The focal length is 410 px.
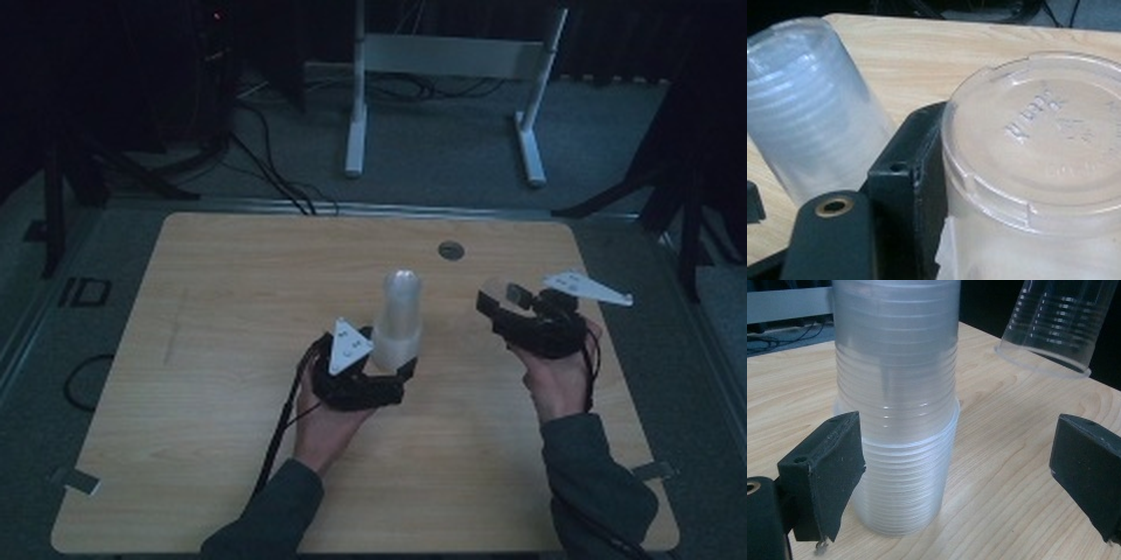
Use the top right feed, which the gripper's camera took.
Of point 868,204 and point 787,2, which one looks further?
point 787,2

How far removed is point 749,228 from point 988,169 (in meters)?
0.349

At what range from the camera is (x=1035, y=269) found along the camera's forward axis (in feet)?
0.254

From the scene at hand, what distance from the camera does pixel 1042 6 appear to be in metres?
1.740

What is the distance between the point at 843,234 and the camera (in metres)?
0.066

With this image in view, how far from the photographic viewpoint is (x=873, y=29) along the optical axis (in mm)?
601

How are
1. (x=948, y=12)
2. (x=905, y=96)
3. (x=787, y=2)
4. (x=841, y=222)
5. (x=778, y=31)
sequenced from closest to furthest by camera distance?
1. (x=841, y=222)
2. (x=778, y=31)
3. (x=905, y=96)
4. (x=787, y=2)
5. (x=948, y=12)

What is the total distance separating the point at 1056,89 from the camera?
9.3 cm

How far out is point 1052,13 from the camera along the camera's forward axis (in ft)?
5.468

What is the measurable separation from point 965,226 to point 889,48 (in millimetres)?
484

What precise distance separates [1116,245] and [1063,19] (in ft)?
5.578

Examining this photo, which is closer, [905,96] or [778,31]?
[778,31]

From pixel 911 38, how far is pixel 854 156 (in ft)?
1.281

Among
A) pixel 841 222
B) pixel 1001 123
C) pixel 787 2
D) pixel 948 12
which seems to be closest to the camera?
pixel 841 222

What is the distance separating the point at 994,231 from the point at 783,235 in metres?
0.319

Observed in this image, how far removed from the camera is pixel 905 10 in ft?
5.375

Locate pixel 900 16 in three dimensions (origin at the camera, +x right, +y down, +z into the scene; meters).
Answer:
(-0.129, -0.493, 1.643)

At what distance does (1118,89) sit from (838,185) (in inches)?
5.06

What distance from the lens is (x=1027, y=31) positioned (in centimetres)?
47.2

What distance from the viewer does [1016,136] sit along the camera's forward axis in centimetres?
8.6

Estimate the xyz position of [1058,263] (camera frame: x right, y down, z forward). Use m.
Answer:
(0.024, 0.024, 0.076)

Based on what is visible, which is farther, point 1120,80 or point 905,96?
point 905,96

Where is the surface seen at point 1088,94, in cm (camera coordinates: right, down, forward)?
(3.6, -1.0, 9.0)
